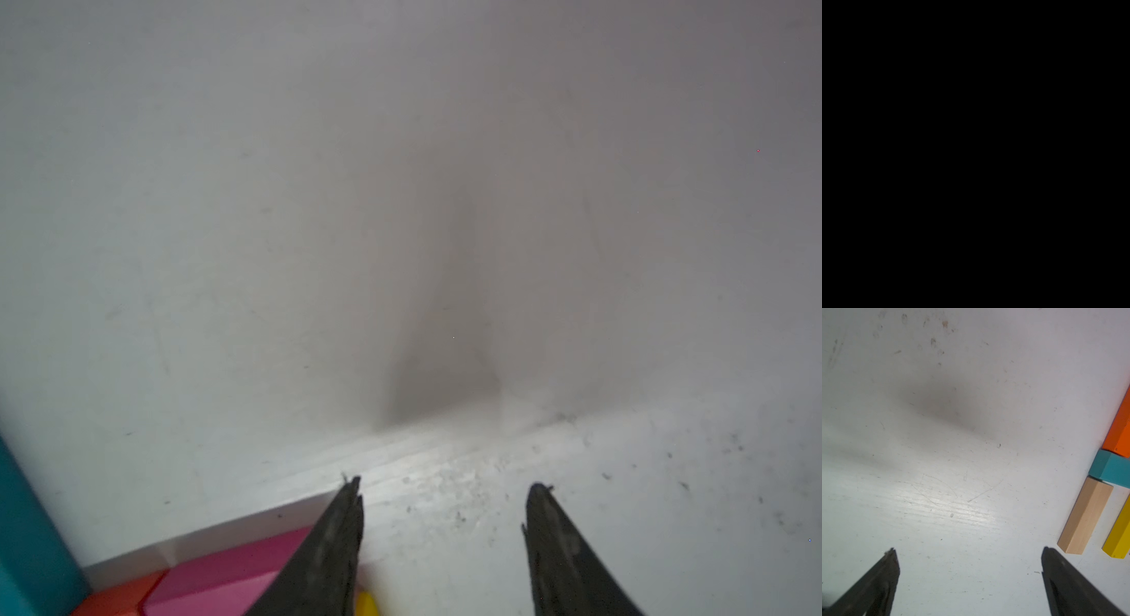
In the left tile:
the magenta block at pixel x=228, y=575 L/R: left
